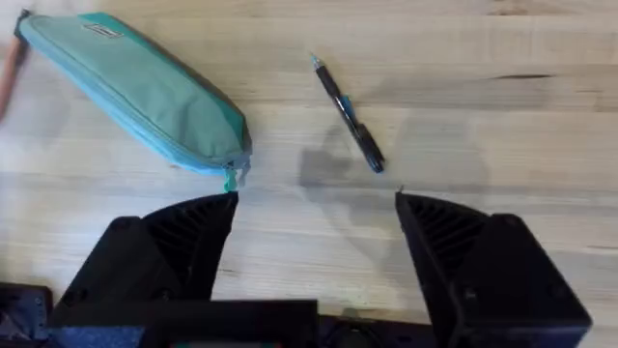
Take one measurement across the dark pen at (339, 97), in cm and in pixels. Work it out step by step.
True size ≈ 13.9 cm
Endpoints: (316, 57), (382, 170)
Size in the image = √((382 − 316)² + (170 − 57)²) = 131 px
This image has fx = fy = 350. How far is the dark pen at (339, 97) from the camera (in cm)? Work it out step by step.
Distance = focal length × true size ÷ size in the image = 350 × 13.9 ÷ 131 = 37.1 cm
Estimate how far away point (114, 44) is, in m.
0.346
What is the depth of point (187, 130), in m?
0.328
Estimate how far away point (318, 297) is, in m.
0.419
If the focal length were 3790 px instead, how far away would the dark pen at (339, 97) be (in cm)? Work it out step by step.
Distance = focal length × true size ÷ size in the image = 3790 × 13.9 ÷ 131 = 402.1 cm
